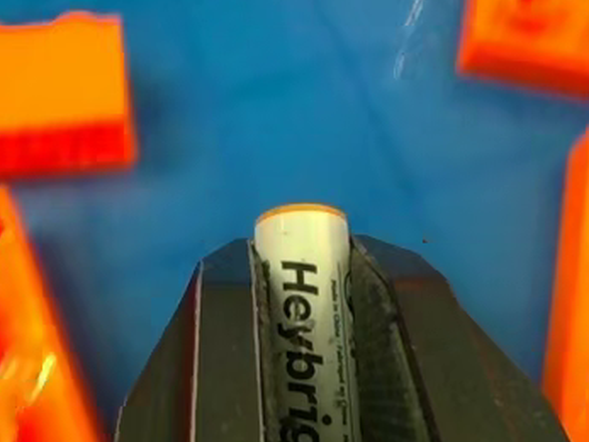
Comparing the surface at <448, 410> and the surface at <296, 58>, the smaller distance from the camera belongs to the surface at <448, 410>.
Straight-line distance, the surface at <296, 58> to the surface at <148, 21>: 29 mm.
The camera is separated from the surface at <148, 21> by 126 mm.
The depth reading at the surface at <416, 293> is 79 mm.
